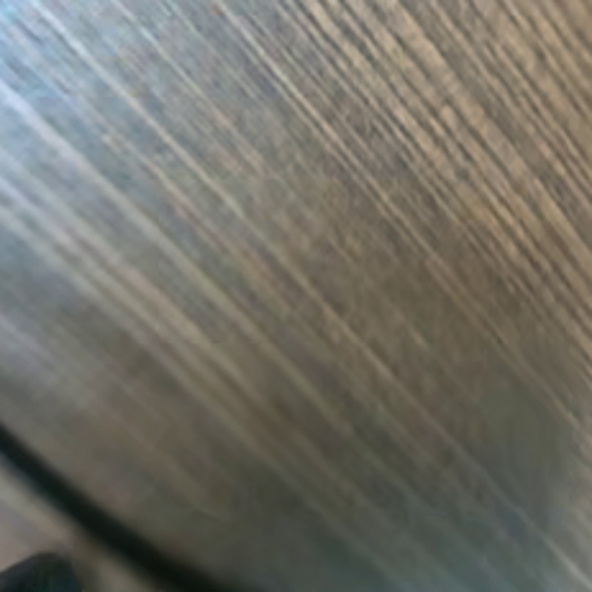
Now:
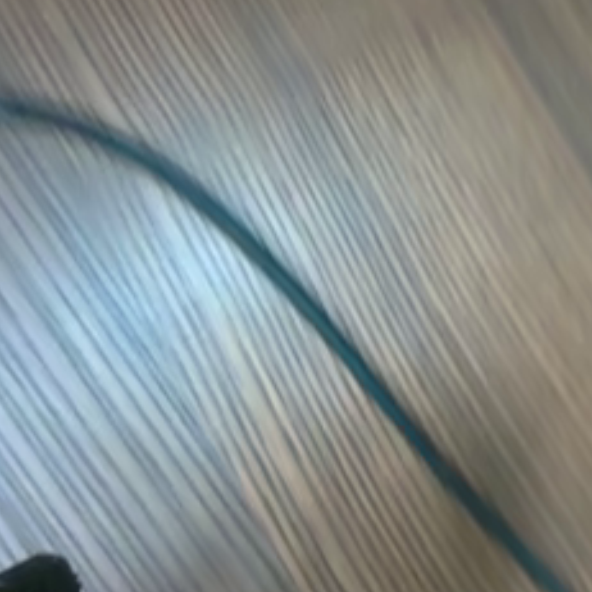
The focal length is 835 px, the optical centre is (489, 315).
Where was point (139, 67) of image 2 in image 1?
out of view
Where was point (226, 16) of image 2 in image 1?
out of view
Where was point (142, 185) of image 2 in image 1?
out of view
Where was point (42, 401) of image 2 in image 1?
out of view
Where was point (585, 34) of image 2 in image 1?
out of view
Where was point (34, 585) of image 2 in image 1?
on the gripper
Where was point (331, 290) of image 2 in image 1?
out of view
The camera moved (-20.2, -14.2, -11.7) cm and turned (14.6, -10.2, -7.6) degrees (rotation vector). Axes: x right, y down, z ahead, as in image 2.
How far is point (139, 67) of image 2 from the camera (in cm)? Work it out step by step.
Match in image 1: out of view, so can't triangulate
Depth ≈ 19.4 cm
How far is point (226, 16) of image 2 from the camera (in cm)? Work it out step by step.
Match in image 1: out of view, so can't triangulate
Depth ≈ 20.0 cm
